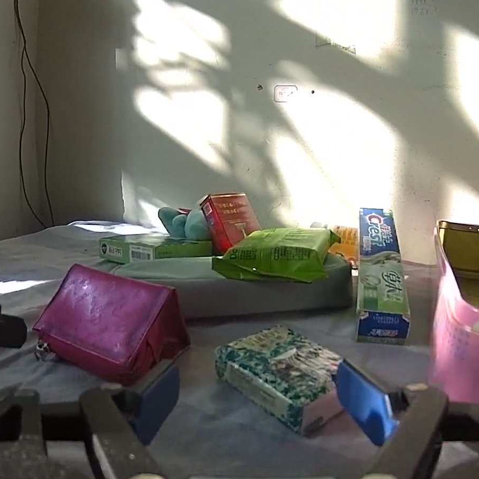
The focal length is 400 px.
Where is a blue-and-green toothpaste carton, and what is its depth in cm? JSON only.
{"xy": [381, 277], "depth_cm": 31.4}
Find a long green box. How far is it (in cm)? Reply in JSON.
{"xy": [152, 248], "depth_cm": 39.4}
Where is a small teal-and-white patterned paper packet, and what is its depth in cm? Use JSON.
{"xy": [279, 378], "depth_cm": 20.5}
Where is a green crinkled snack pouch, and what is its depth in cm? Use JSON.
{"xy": [279, 256], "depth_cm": 31.4}
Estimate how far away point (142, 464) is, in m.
0.062
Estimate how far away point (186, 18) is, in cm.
51.9
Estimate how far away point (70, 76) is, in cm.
64.6
